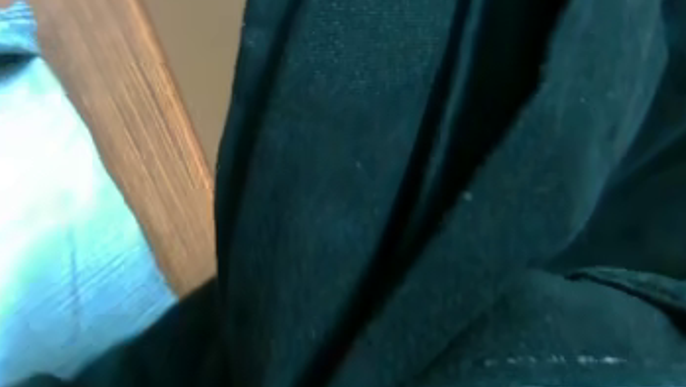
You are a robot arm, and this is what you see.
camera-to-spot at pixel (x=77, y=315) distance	31 cm.
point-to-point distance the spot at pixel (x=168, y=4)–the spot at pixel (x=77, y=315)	19 cm.
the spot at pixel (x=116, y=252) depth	33 cm.
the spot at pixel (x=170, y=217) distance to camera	39 cm.
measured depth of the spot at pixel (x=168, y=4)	39 cm.
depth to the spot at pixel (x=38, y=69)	31 cm.
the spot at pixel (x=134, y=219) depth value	34 cm.
